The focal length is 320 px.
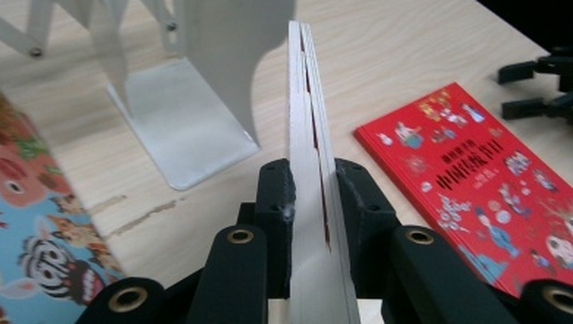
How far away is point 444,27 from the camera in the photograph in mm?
486

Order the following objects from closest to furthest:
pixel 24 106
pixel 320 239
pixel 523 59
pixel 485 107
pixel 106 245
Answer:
1. pixel 320 239
2. pixel 106 245
3. pixel 24 106
4. pixel 485 107
5. pixel 523 59

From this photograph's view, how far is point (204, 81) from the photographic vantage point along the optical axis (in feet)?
1.054

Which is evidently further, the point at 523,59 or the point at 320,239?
the point at 523,59

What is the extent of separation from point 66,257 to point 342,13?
0.425 metres

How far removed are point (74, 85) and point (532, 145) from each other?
0.497 meters

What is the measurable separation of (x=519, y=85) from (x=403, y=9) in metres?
0.197

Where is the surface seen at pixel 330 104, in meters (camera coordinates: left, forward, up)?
(-0.047, 0.343, 0.061)

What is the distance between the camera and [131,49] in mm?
327

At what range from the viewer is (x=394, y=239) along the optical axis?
72 mm

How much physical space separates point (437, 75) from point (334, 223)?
1.297 feet

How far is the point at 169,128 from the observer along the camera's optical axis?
28.3 cm

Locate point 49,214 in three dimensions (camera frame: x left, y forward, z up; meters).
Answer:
(0.143, 0.188, -0.032)

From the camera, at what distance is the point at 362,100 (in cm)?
35.8

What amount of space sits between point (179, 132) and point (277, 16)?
0.454 feet

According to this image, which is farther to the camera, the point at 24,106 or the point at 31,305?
the point at 24,106

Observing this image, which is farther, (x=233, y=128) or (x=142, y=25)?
(x=142, y=25)

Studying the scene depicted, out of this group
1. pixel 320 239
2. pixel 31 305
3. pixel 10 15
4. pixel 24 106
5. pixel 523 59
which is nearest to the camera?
pixel 320 239

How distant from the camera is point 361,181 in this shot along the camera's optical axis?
3.68 inches

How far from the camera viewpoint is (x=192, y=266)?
22.6 centimetres

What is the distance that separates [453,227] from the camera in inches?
10.95

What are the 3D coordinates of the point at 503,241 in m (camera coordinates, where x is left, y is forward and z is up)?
(-0.192, 0.282, -0.070)

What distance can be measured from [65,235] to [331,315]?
18.5cm
